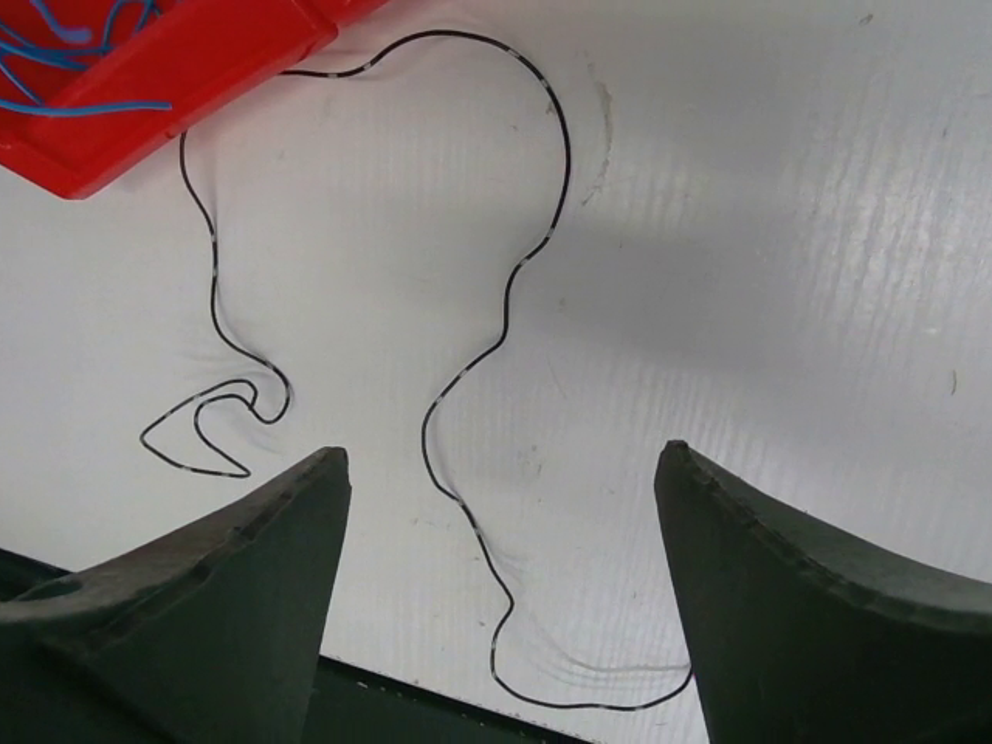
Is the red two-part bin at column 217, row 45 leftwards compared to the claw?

yes

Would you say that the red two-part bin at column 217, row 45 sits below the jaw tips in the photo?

no

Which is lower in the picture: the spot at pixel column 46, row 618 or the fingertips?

the spot at pixel column 46, row 618

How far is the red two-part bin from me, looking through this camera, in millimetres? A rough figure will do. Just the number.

194

